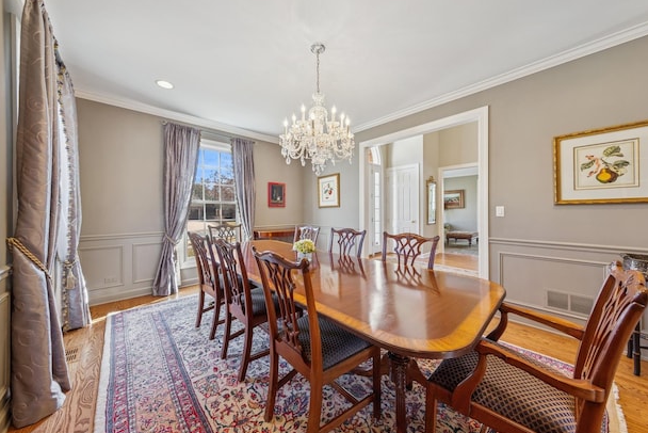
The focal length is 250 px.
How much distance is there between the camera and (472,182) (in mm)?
8839

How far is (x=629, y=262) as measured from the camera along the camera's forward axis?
195 centimetres

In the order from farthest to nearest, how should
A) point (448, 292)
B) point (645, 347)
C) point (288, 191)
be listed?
point (288, 191)
point (645, 347)
point (448, 292)

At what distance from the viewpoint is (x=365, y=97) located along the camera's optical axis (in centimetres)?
319

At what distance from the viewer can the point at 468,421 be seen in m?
1.43

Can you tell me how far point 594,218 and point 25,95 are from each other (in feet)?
14.4

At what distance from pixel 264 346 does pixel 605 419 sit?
226cm

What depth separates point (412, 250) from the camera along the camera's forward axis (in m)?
2.20

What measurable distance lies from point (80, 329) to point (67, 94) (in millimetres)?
2339

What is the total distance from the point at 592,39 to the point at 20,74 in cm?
426

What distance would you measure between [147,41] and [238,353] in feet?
9.07

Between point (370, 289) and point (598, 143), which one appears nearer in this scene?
point (370, 289)

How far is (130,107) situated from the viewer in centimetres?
326

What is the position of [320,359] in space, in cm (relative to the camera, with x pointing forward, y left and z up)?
(115, 2, -66)

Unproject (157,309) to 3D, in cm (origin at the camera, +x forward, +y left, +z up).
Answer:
(294, 199, -111)

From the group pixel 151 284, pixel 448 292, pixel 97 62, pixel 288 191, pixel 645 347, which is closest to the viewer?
pixel 448 292

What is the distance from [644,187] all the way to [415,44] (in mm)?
2188

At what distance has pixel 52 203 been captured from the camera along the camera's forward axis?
169cm

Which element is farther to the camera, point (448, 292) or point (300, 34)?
point (300, 34)

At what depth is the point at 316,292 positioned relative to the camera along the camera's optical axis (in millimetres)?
1436

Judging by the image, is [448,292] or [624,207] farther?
[624,207]

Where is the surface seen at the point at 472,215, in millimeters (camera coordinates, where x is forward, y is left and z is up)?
(8723, -5159, 16)

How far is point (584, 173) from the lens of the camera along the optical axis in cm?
228
